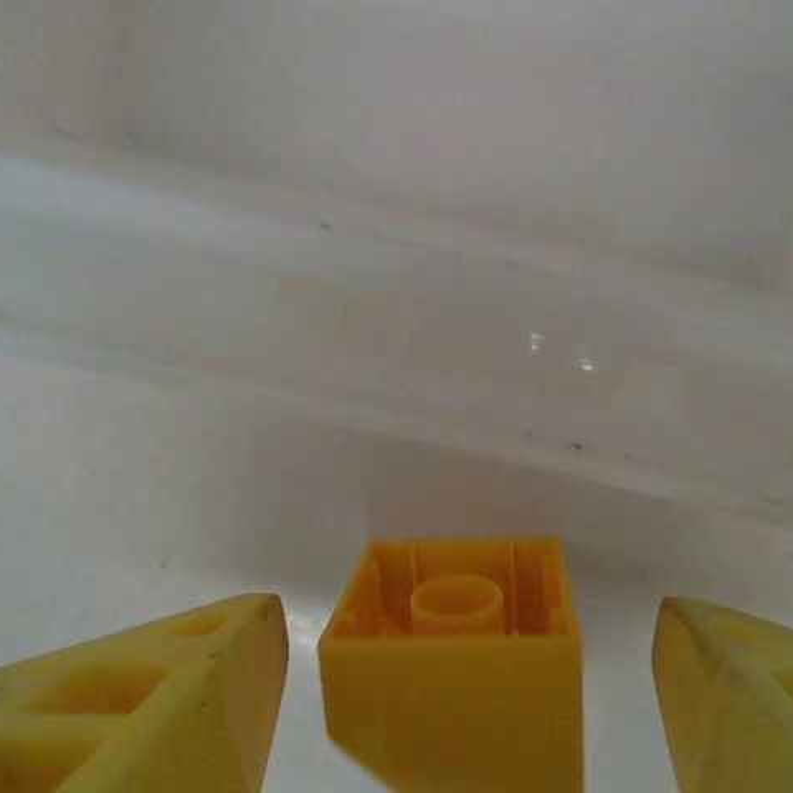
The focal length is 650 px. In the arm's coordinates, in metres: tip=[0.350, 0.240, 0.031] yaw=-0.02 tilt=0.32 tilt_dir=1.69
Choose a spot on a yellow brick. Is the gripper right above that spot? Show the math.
Yellow brick: pixel (451, 661)
Spot straight below the gripper: (472, 628)
Offset right in the image ≈ -0.001 m
Offset up in the image ≈ 0.004 m
Image right, in the arm's axes = (cos(yaw), sin(yaw)) = (cos(-0.02), sin(-0.02)) = (1.000, -0.020)
Image up, in the arm's axes = (-sin(yaw), cos(yaw)) = (0.020, 1.000)
Move = offset right × image right + offset up × image up = -0.001 × (1.000, -0.020) + 0.004 × (0.020, 1.000) = (-0.001, 0.004) m
Goal = tip + move = (0.350, 0.240) + (-0.001, 0.004) = (0.349, 0.244) m
Length of the move = √((-0.001)² + 0.004²) = 0.004 m
Lined up (within 0.02 m)? 0.004 < 0.02, so yes
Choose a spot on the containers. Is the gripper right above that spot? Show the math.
Containers: pixel (433, 364)
Spot straight below the gripper: (472, 628)
Offset right in the image ≈ -0.007 m
Offset up in the image ≈ 0.037 m
Image right, in the arm's axes = (cos(yaw), sin(yaw)) = (cos(-0.02), sin(-0.02)) = (1.000, -0.020)
Image up, in the arm's axes = (-sin(yaw), cos(yaw)) = (0.020, 1.000)
Move = offset right × image right + offset up × image up = -0.007 × (1.000, -0.020) + 0.037 × (0.020, 1.000) = (-0.006, 0.037) m
Goal = tip + move = (0.350, 0.240) + (-0.006, 0.037) = (0.344, 0.277) m
Length of the move = √((-0.006)² + 0.037²) = 0.037 m
Lined up (within 0.02 m)? 0.037 ≥ 0.02, so no
